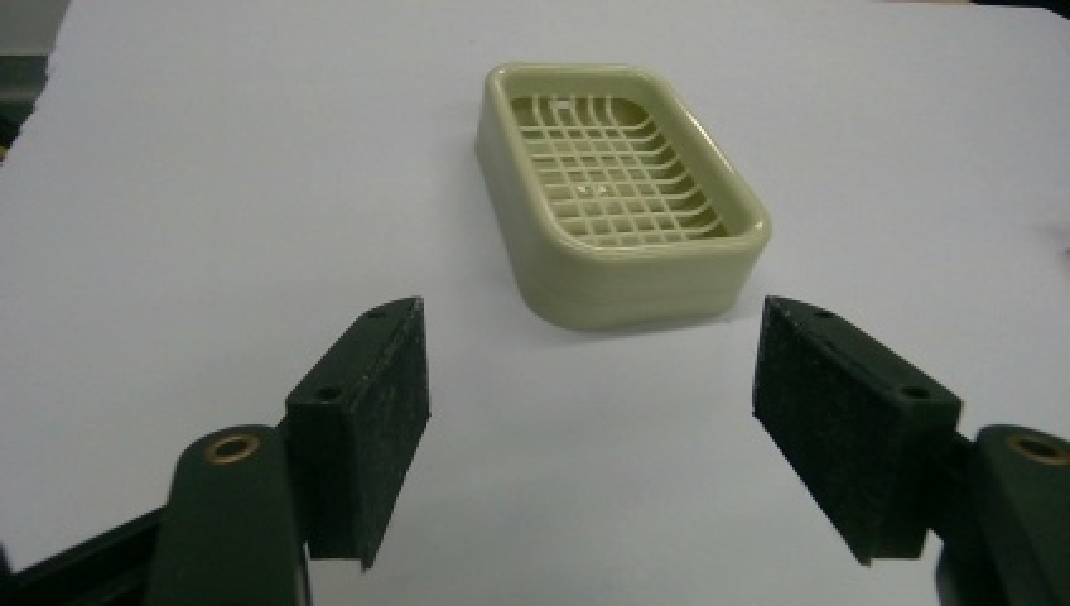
Query: narrower than 20 centimeters, the soap dish? (yes/no)
Result: Yes.
